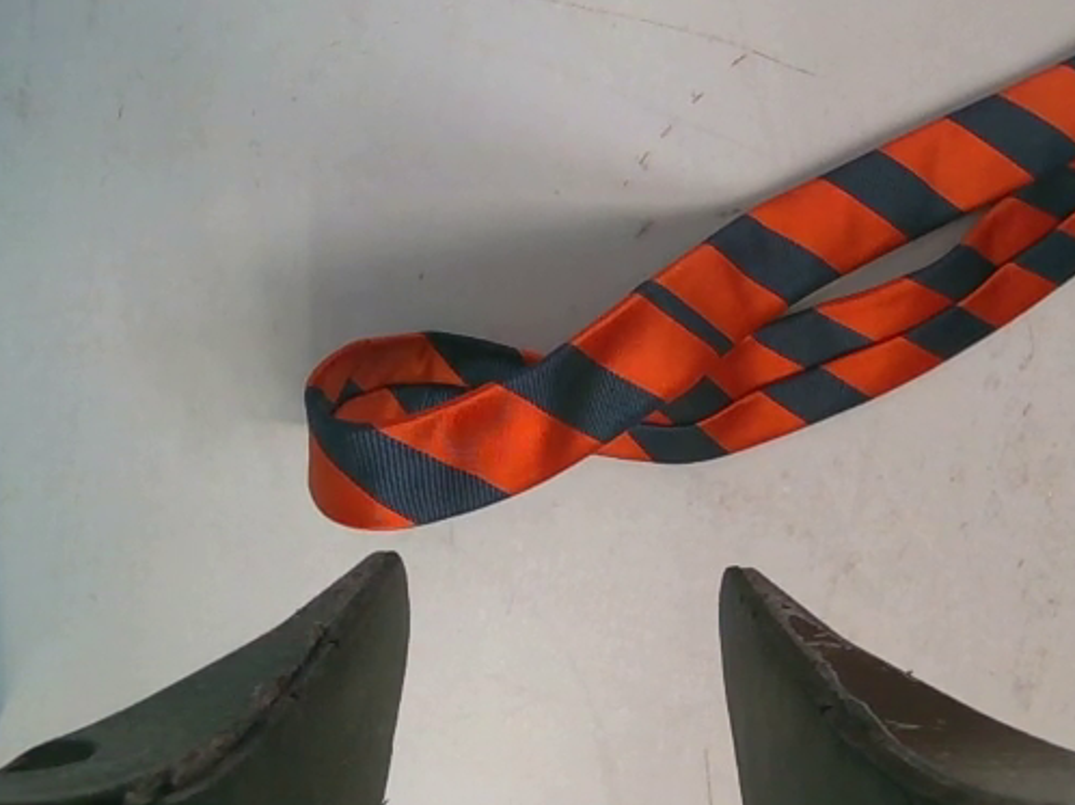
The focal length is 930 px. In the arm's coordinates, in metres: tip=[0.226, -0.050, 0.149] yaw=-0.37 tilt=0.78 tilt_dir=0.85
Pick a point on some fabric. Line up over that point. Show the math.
Fabric: at (452, 417)
Spot straight below the gripper: (446, 493)
Error right in the image ~ 0.000 m
Error up in the image ~ 0.019 m
Image right, in the arm's axes = (cos(yaw), sin(yaw)) = (cos(-0.37), sin(-0.37)) = (0.932, -0.362)
Image up, in the arm's axes = (-sin(yaw), cos(yaw)) = (0.362, 0.932)
Move = error right * image right + error up * image up = 0.000 * (0.932, -0.362) + 0.019 * (0.362, 0.932) = (0.007, 0.018) m
Target = tip + move = (0.226, -0.050) + (0.007, 0.018) = (0.233, -0.032) m
Length of the move = sqrt(0.007**2 + 0.018**2) = 0.019 m
Lined up to begin with (within 0.02 m)? 0.019 < 0.02, so yes
